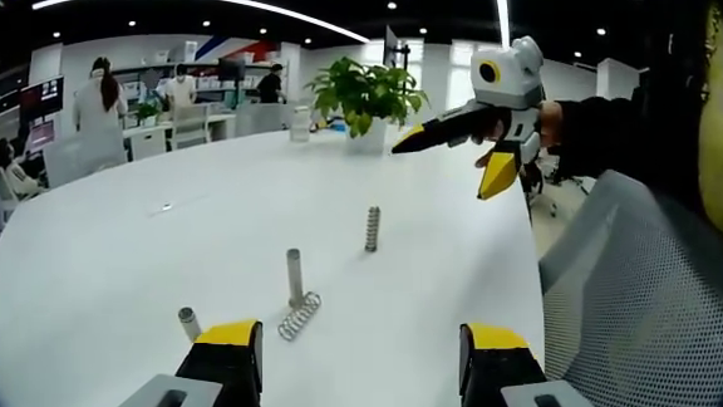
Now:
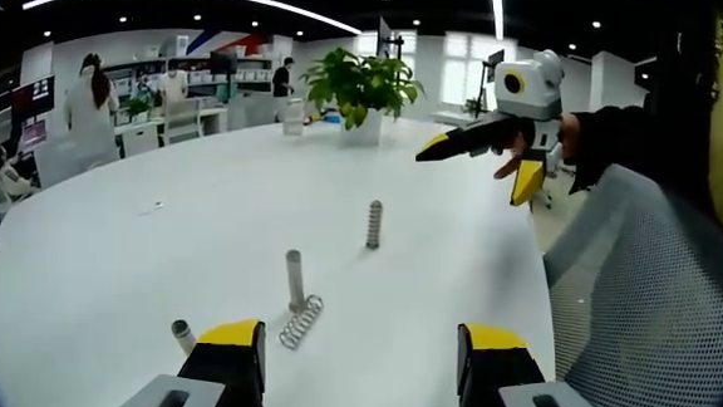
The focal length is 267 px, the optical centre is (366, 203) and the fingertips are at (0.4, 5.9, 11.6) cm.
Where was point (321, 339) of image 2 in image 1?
[319, 334]
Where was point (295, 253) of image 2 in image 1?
[295, 251]
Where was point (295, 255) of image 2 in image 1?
[295, 253]
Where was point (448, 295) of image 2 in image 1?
[443, 297]
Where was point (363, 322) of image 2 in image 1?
[358, 318]
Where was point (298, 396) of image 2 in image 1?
[296, 391]
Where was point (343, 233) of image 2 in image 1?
[342, 235]
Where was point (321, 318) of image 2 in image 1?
[319, 313]
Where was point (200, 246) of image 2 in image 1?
[205, 246]
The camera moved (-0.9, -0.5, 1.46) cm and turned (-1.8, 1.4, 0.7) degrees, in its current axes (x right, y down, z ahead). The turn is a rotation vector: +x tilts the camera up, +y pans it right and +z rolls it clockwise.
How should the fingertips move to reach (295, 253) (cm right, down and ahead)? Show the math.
Same point in image 1: (295, 251)
Lens distortion: small
With the camera's turn undone = (295, 251) rotated by (1.8, -1.4, -0.7) degrees = (289, 244)
Parallax in y = 244 - 253 = -9 px, too small to triangulate
Depth by eye ≈ 19.3 cm
Right of the camera ≈ -5.4 cm
Down from the camera ≈ 3.7 cm
Offset = (right, down, depth) - fingertips = (-5.4, 3.7, 19.3) - (0.4, 5.9, 11.6) = (-5.8, -2.2, 7.7) cm
Would the fingertips close on that exact spot? no
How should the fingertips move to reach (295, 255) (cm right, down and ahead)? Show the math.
Same point in image 1: (295, 253)
Lens distortion: small
With the camera's turn undone = (295, 253) rotated by (1.8, -1.4, -0.7) degrees = (289, 246)
Parallax in y = 246 - 255 = -9 px, too small to triangulate
Depth by eye ≈ 19.1 cm
Right of the camera ≈ -5.3 cm
Down from the camera ≈ 3.9 cm
Offset = (right, down, depth) - fingertips = (-5.3, 3.9, 19.1) - (0.4, 5.9, 11.6) = (-5.7, -2.0, 7.5) cm
Would the fingertips close on that exact spot? no
